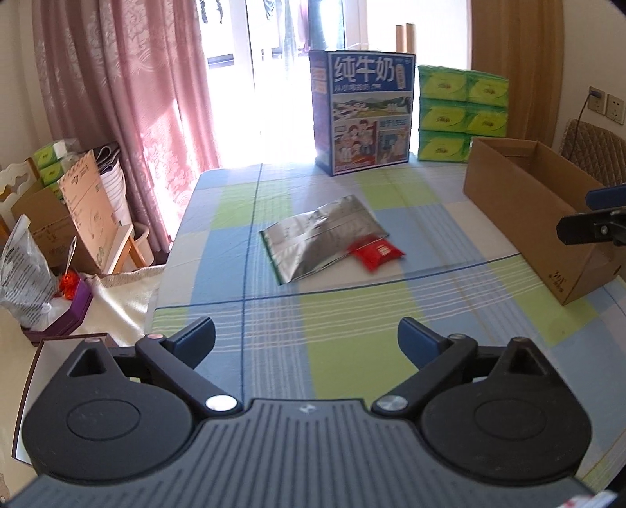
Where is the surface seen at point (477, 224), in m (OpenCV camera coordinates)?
(0.313, -0.044, 0.468)

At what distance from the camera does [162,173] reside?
1.443 meters

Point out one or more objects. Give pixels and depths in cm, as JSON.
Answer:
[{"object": "blue milk carton box", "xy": [362, 113], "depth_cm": 56.5}, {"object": "silver foil pouch", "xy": [323, 238], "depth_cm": 39.7}, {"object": "small red packet", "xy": [376, 253], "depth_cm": 39.6}, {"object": "purple tray", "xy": [67, 313], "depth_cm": 61.9}, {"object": "open cardboard box", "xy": [536, 213], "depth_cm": 34.2}]

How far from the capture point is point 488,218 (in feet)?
1.580

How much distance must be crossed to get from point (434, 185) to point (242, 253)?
431 millimetres

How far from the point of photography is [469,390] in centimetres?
5.8

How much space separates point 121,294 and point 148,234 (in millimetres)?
802

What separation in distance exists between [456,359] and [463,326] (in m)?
0.281

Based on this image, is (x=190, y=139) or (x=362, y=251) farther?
(x=190, y=139)

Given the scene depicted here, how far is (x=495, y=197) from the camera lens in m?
0.447

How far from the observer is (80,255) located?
2.692ft

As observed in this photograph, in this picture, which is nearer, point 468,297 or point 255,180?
point 468,297

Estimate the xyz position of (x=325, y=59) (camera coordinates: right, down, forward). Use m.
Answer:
(0.035, -0.364, 0.474)

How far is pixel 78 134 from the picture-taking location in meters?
1.203

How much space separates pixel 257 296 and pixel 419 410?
0.327 m

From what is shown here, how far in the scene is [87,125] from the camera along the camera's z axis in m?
1.184

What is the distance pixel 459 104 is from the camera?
0.590m

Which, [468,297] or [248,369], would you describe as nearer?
[248,369]
